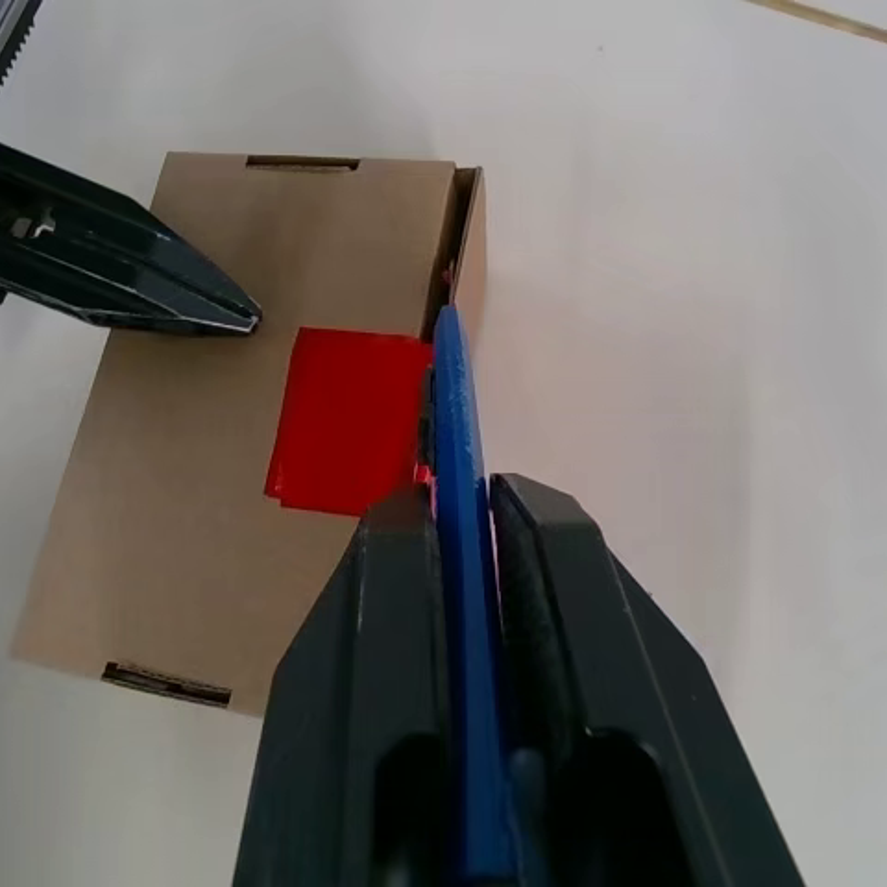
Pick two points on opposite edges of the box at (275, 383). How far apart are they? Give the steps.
True size: about 13.5 cm
Edge pixels: (174, 695), (349, 159)
Size in the image = sqrt((349 - 174)^2 + (695 - 159)^2) = 564 px
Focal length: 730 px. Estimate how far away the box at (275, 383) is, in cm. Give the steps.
Depth = focal length * true size / size in the image = 730 * 13.5 / 564 = 17.5 cm
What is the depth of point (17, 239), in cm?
16.8
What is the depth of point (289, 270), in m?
0.18
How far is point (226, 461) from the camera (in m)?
0.17
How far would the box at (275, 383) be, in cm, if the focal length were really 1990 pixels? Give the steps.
Depth = focal length * true size / size in the image = 1990 * 13.5 / 564 = 47.6 cm
